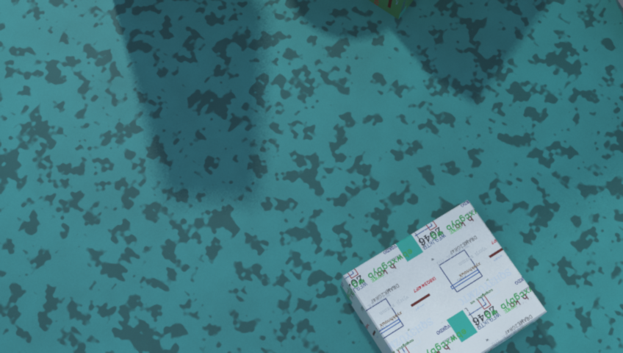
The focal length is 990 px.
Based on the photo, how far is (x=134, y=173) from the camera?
1.850 ft

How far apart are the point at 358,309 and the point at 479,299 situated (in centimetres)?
6.4

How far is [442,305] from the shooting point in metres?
0.515

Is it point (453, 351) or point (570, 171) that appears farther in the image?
point (570, 171)

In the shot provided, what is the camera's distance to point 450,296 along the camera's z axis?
1.694ft

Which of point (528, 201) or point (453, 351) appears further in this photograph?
point (528, 201)

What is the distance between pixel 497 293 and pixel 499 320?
0.55 inches

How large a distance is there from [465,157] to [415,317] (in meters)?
0.110

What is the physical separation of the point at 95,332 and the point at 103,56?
0.164 m

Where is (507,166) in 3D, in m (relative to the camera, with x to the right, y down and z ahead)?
(0.113, -0.006, 0.572)

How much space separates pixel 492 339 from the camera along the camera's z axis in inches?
20.05

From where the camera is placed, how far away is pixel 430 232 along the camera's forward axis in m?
0.527

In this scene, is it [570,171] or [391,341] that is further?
[570,171]

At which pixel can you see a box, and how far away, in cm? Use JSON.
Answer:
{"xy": [442, 290], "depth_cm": 51.7}

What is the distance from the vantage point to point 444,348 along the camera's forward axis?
1.663 feet

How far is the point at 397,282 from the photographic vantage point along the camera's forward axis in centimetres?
51.8

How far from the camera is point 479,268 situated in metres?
0.522

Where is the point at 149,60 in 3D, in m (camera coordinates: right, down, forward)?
(-0.096, -0.069, 0.588)
